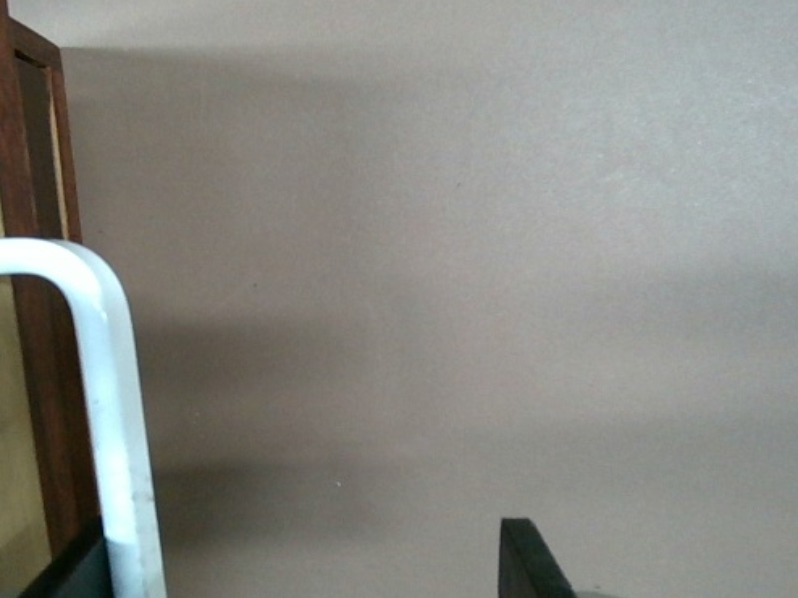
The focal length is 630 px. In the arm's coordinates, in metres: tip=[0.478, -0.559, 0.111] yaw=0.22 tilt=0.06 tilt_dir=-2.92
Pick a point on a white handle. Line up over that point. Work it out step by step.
White handle: at (92, 290)
Going straight down, the gripper lands at: (347, 427)
Offset right in the image ≈ -0.039 m
Offset up in the image ≈ 0.071 m
Image right, in the arm's axes = (cos(yaw), sin(yaw)) = (cos(0.22), sin(0.22)) = (0.976, 0.218)
Image up, in the arm's axes = (-sin(yaw), cos(yaw)) = (-0.218, 0.976)
Move = offset right × image right + offset up × image up = -0.039 × (0.976, 0.218) + 0.071 × (-0.218, 0.976) = (-0.054, 0.061) m
Goal = tip + move = (0.478, -0.559) + (-0.054, 0.061) = (0.424, -0.498) m
Length of the move = √((-0.054)² + 0.061²) = 0.081 m
Already lined up (within 0.02 m)? 0.081 ≥ 0.02, so no
